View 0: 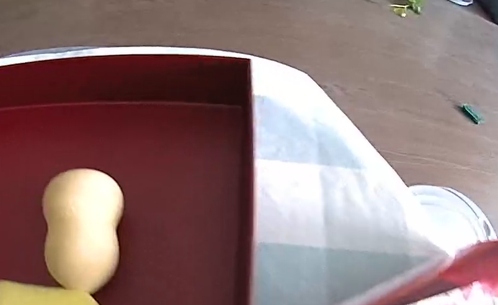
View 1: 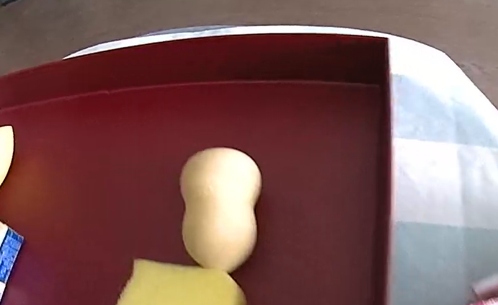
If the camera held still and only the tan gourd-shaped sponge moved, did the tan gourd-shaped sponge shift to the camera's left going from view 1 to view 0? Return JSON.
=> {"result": "yes"}
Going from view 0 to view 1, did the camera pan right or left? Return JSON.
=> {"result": "left"}
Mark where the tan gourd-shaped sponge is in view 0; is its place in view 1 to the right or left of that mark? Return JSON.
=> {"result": "right"}
